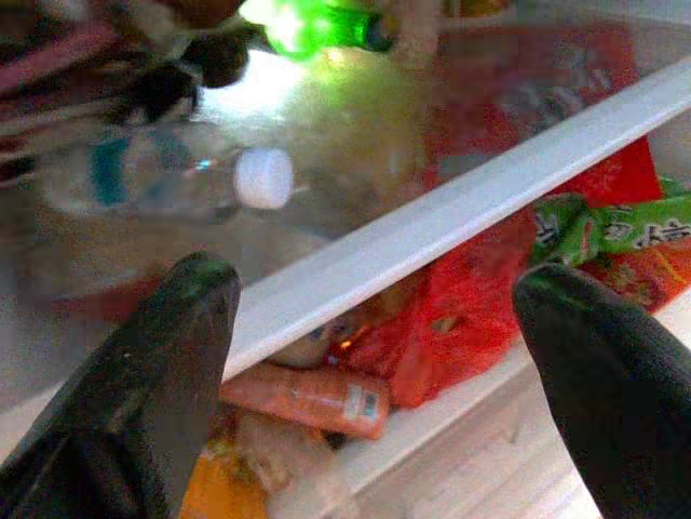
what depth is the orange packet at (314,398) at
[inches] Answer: ~12.7 in
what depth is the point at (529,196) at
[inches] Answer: ~8.9 in
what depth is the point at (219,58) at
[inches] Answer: ~15.0 in
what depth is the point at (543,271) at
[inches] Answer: ~3.6 in
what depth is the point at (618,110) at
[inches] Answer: ~10.4 in
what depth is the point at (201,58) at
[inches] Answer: ~14.7 in
